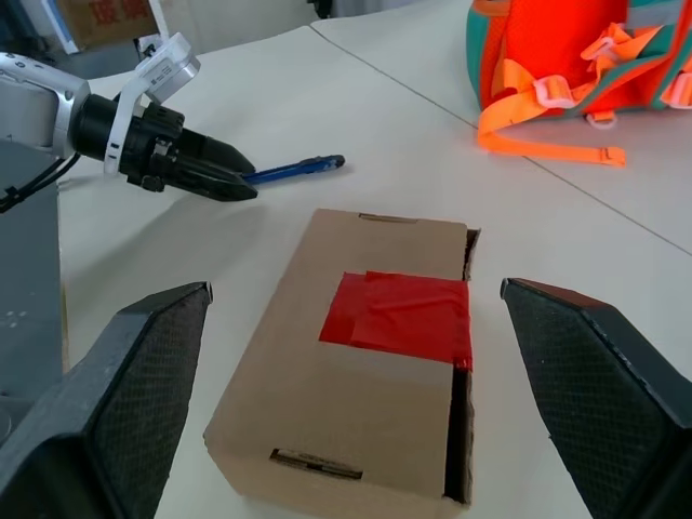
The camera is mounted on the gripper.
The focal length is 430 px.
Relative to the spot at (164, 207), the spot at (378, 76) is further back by 16.4 centimeters.
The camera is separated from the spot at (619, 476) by 6.3 centimeters.
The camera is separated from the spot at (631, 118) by 41.2 centimeters.
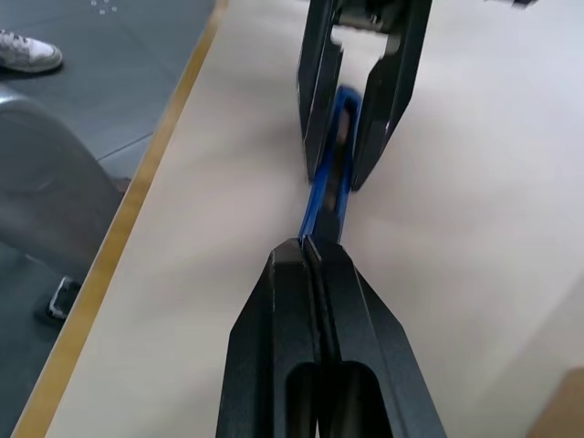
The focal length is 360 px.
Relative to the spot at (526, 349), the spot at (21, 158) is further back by 11.9 centimeters.
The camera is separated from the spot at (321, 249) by 8.0 centimeters.
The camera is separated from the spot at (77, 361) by 9.3 centimeters.
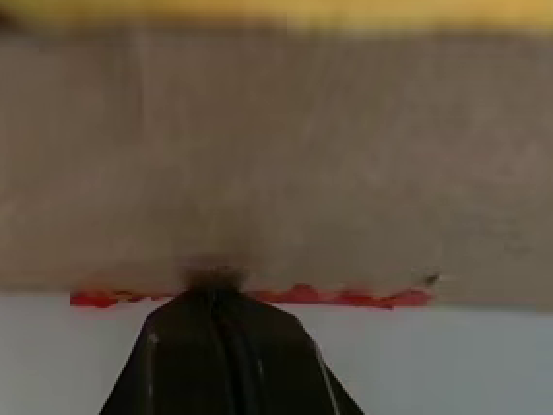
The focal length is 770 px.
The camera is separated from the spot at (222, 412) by 6.5 centimeters.
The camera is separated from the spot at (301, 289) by 9.6 centimeters.
